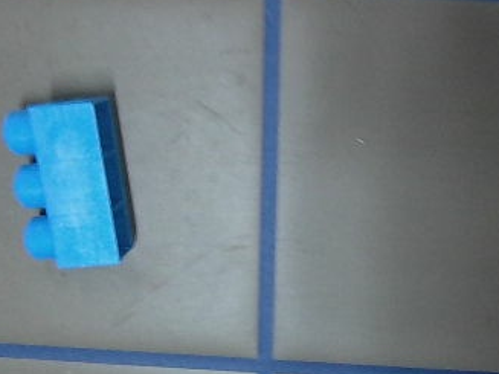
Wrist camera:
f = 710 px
true length of the light-blue block:
3.9 inches
width of the light-blue block in scene:
2.5 inches
